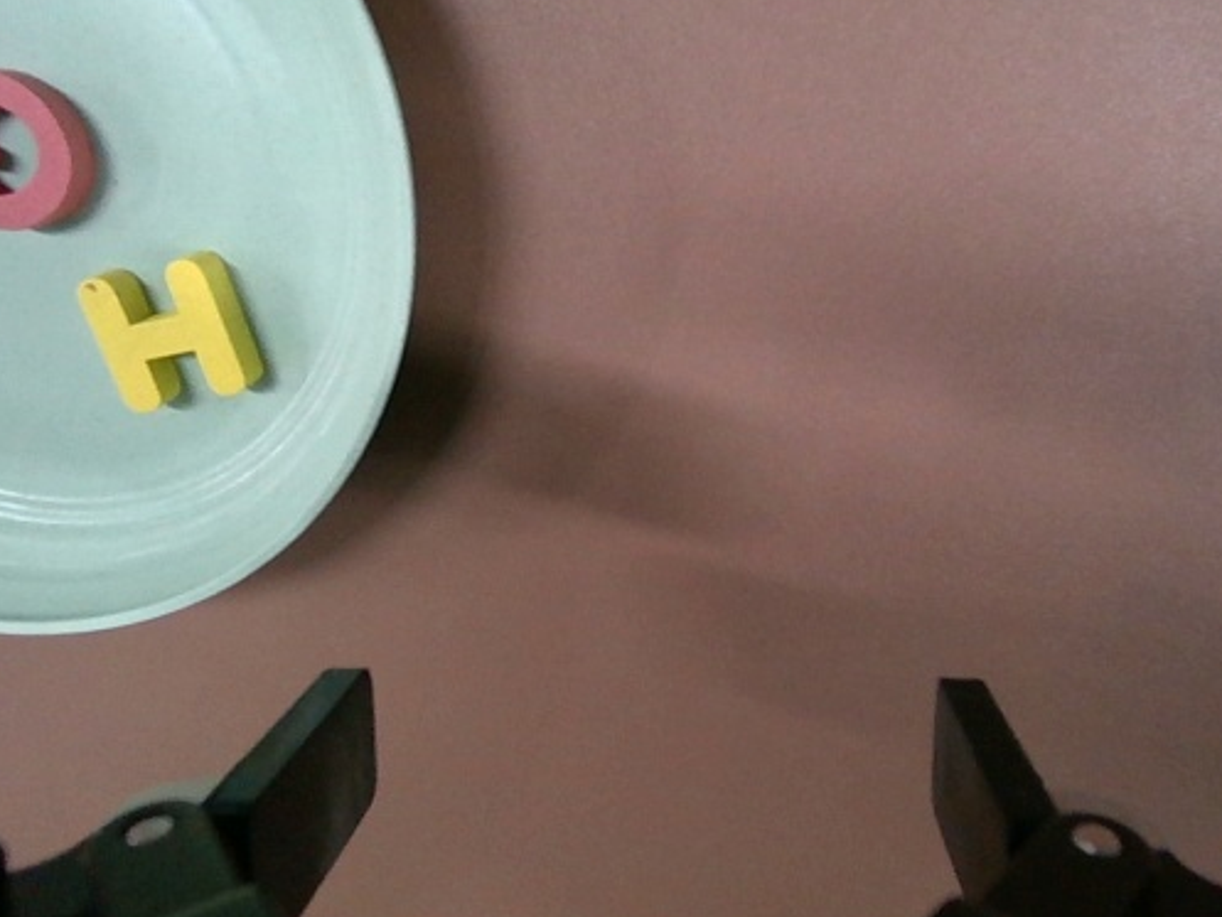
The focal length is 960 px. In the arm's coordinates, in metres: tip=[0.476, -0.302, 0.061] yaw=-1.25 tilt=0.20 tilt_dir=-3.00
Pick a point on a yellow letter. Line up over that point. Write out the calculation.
Yellow letter: pixel (143, 340)
Going straight down, the gripper lands at: (682, 542)
Error right in the picture ~ -0.116 m
Error up in the picture ~ 0.054 m
Picture right, in the arm's axes = (cos(yaw), sin(yaw)) = (cos(-1.25), sin(-1.25)) = (0.315, -0.949)
Picture up, in the arm's axes = (-sin(yaw), cos(yaw)) = (0.949, 0.315)
Move = error right * picture right + error up * picture up = -0.116 * (0.315, -0.949) + 0.054 * (0.949, 0.315) = (0.015, 0.127) m
New position = tip + move = (0.476, -0.302) + (0.015, 0.127) = (0.491, -0.175) m
Distance to move = sqrt(0.015**2 + 0.127**2) = 0.128 m
Lined up already (within 0.02 m)? 0.128 >= 0.02, so no
